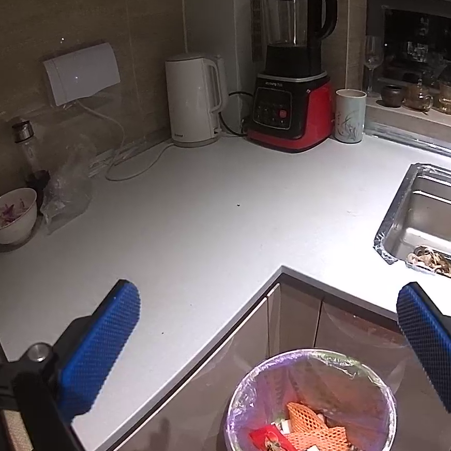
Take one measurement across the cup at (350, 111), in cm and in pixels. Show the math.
Physical span ≈ 14.9 cm
Opposite edges: (349, 143), (351, 89)
Span in pixels = √((351 − 349)² + (143 − 89)²) = 54 px
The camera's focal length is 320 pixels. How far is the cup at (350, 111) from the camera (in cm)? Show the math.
Distance from the camera = focal length × physical span / span in pixels = 320 × 14.9 / 54 = 88.3 cm
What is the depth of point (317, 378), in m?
0.51
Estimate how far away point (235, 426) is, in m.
0.40
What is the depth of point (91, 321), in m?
0.08
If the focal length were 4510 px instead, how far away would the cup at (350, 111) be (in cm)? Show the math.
Distance from the camera = focal length × physical span / span in pixels = 4510 × 14.9 / 54 = 1244.4 cm
